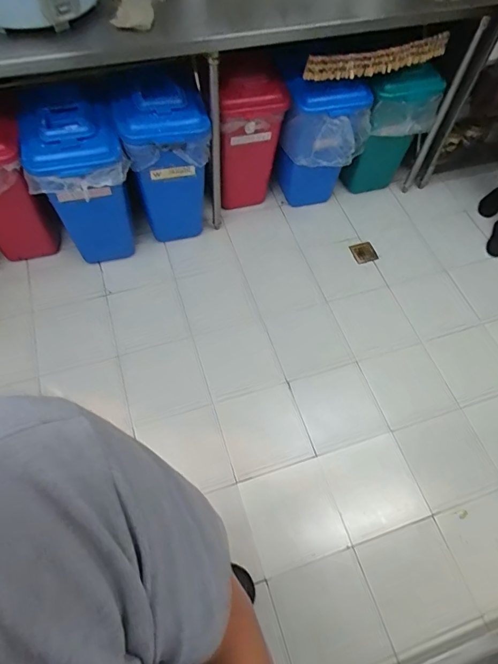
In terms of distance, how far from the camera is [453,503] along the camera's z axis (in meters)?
1.42

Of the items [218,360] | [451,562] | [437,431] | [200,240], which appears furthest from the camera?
[200,240]

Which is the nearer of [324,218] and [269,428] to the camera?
[269,428]

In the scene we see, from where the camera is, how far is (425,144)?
6.229 feet

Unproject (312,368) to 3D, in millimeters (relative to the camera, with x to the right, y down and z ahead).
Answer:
(250, 141, 1637)

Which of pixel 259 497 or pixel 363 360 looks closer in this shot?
pixel 259 497

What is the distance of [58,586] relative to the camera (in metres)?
0.17

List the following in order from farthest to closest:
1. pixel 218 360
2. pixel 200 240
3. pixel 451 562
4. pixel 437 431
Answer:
pixel 200 240
pixel 218 360
pixel 437 431
pixel 451 562

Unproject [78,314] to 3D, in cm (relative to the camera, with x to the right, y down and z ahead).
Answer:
(-71.5, -7.5, 175.8)

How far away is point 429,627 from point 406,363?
856 mm

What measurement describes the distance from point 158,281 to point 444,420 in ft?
4.20

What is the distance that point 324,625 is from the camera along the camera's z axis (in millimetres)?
1264

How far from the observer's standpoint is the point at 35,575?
16.8 cm

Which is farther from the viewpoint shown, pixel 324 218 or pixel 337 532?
pixel 324 218

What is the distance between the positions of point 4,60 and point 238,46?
66.0 cm

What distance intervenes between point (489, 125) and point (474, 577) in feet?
6.19

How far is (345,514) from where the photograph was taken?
140.1cm

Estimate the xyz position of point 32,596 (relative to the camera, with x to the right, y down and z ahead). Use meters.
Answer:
(-0.086, 0.105, 0.166)

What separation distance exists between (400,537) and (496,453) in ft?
1.53

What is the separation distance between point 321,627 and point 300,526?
0.28 m

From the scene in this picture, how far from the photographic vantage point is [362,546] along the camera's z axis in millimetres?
1359

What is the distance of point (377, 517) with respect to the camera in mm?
1400

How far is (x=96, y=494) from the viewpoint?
0.19 metres
